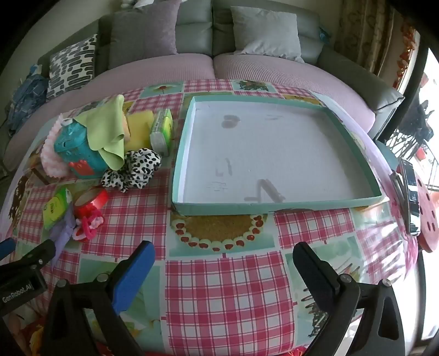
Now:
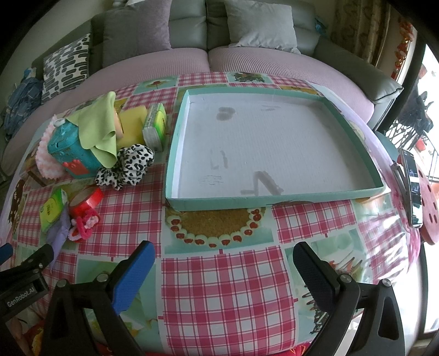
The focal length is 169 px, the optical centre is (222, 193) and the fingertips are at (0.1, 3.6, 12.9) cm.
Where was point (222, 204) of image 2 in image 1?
[226, 210]
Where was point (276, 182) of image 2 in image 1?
[278, 190]
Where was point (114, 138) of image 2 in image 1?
[122, 141]
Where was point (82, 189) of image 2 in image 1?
[88, 189]
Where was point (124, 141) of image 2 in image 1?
[131, 144]
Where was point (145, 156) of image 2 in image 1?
[152, 161]
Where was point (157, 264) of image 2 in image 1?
[161, 266]
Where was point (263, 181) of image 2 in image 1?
[266, 189]
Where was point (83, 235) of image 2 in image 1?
[88, 235]
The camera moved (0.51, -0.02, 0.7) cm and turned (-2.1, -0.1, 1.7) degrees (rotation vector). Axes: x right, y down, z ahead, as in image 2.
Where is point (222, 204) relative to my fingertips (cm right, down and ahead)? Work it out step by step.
Same point in image 1: (226, 210)
Lens distortion: small
Without the rotation = (226, 210) rotated by (2.1, 0.1, -1.7) degrees = (227, 204)
Parallax in x = 227 - 222 = 5 px, too small to triangulate
Depth ≈ 16.7 cm
Right of the camera = (x - centre x) · depth / focal length = (222 - 222) · 16.7 / 169 = 0.0 cm
Down from the camera = (y - centre y) · depth / focal length = (204 - 193) · 16.7 / 169 = 1.1 cm
Offset = (right, down, depth) - fingertips = (0.0, 1.1, 16.7) - (0.1, 3.6, 12.9) = (-0.1, -2.5, 3.8) cm
Between the fingers? no
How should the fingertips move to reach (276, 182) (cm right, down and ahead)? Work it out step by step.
Same point in image 1: (278, 190)
Lens distortion: small
Without the rotation = (278, 190) rotated by (2.1, 0.1, -1.7) degrees = (278, 182)
Parallax in x = 278 - 276 = 2 px, too small to triangulate
Depth ≈ 19.9 cm
Right of the camera ≈ 6.6 cm
Down from the camera ≈ -1.4 cm
Offset = (right, down, depth) - fingertips = (6.6, -1.4, 19.9) - (0.1, 3.6, 12.9) = (6.5, -5.0, 7.0) cm
Between the fingers? no
